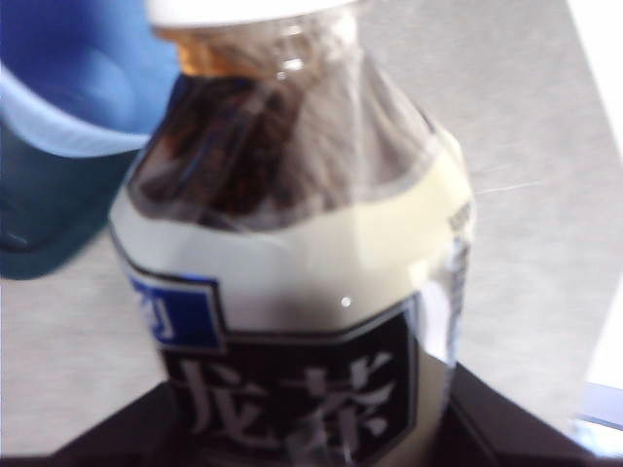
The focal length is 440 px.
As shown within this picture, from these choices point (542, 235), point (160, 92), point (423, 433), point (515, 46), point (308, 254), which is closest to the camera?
point (308, 254)

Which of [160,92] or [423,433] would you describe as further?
[160,92]

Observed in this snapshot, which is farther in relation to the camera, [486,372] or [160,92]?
[486,372]

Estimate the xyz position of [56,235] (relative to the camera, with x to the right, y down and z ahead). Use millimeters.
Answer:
(-121, 2, 204)

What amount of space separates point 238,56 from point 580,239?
1.941 ft

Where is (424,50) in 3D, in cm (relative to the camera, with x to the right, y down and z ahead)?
(8.9, -15.3, 37.1)

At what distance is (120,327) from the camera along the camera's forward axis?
0.22 m

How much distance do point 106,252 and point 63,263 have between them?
1.9 cm

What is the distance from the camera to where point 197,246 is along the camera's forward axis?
0.172ft

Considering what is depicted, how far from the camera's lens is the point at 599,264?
1.929ft

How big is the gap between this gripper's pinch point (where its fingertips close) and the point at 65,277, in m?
0.15

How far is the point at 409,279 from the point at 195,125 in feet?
0.60

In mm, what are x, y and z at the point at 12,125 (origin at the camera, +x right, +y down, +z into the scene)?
(-133, -46, 191)

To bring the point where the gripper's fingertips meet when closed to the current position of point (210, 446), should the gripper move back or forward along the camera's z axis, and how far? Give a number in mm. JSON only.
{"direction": "back", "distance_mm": 53}

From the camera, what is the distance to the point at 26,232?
197 mm

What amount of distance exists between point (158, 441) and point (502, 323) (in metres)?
0.43

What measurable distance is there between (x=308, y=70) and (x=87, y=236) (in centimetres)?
14.2

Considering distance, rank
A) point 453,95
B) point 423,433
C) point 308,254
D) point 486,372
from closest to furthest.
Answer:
1. point 308,254
2. point 423,433
3. point 453,95
4. point 486,372

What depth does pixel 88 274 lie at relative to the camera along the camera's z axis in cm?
21.5

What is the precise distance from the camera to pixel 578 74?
0.55m

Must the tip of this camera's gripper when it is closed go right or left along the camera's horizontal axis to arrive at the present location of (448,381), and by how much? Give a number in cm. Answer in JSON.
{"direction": "right", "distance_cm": 2.5}

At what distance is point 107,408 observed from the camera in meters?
0.22

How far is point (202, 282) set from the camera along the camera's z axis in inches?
2.04

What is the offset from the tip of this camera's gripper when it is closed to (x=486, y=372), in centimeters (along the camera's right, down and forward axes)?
(16.0, 10.6, 30.3)

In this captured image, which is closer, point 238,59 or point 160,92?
point 238,59

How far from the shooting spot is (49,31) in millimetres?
202

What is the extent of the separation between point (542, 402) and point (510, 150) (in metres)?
0.28
